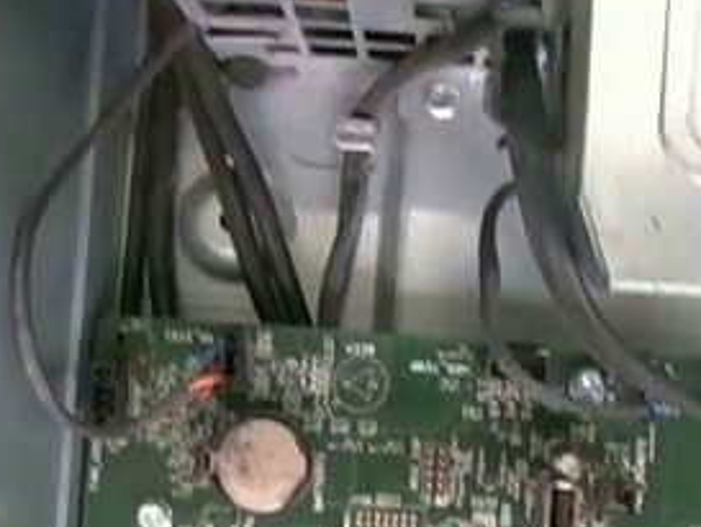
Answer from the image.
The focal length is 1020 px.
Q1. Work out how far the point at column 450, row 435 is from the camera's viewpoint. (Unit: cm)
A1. 22.5 cm

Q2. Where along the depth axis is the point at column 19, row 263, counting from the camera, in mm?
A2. 191 mm

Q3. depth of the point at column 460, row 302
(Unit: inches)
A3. 9.5 in

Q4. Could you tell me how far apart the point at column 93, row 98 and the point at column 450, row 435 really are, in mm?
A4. 107 mm

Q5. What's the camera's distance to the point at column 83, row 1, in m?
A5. 0.220 m

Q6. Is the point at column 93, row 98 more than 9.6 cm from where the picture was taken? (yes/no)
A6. yes

